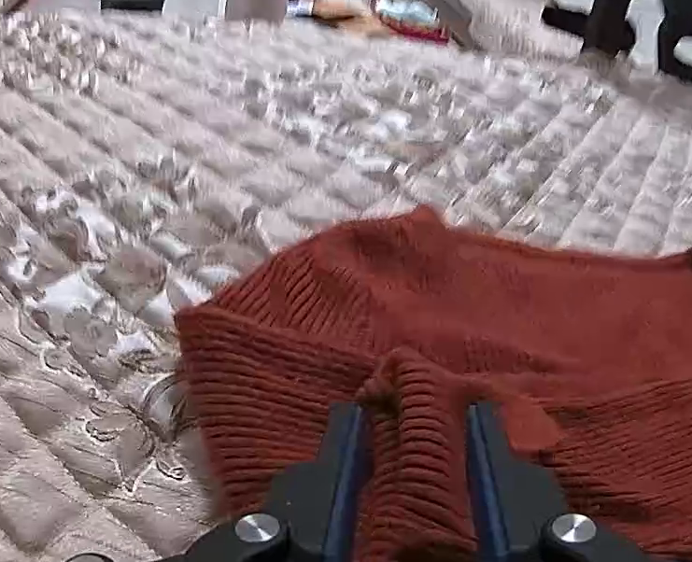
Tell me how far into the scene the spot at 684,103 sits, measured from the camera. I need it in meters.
Roughly 0.561 meters
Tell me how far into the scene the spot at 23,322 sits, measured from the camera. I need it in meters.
Roughly 0.190 meters
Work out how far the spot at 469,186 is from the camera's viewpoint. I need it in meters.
Roughly 0.325 meters
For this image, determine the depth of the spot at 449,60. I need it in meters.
Roughly 0.476 meters
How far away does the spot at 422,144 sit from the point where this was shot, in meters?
Roughly 0.349 meters
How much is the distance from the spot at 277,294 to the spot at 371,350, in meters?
Roughly 0.040 meters
